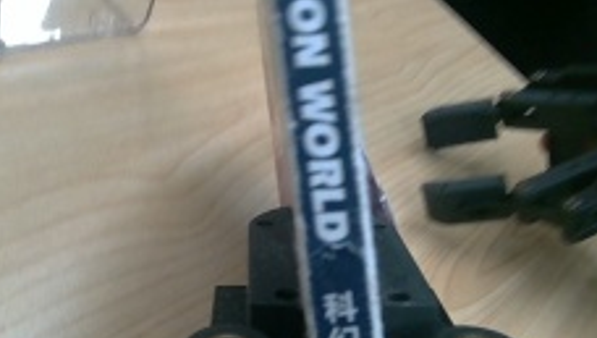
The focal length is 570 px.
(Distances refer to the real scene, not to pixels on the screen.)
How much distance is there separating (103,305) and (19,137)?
0.079 metres

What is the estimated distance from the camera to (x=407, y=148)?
1.144 ft

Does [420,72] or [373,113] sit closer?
[373,113]

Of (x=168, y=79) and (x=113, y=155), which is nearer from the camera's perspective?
(x=113, y=155)

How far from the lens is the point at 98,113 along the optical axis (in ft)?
0.803

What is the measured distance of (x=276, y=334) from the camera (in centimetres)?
8.1

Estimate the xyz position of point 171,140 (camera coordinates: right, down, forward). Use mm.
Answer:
(-58, -13, 256)

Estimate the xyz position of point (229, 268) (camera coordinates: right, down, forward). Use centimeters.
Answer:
(-2.8, 4.0, 22.7)

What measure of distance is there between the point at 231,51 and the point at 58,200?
149 mm

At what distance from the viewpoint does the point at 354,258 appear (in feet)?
0.205

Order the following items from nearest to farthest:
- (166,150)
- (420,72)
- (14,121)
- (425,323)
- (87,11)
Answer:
(425,323), (14,121), (166,150), (87,11), (420,72)

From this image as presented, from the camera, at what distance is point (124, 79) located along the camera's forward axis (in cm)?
26.6

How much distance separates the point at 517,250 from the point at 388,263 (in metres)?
0.257

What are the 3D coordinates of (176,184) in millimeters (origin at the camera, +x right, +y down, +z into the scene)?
(-52, 7, 240)

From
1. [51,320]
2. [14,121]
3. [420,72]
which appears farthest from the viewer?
[420,72]

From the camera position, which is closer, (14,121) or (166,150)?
(14,121)

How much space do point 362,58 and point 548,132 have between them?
0.127 m

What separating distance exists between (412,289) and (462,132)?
264 mm

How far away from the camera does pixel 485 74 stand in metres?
0.467

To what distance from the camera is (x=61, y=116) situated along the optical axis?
0.233m

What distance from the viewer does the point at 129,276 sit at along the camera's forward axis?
200 mm

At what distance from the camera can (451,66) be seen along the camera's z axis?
17.54 inches

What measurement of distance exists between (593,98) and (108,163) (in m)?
0.237
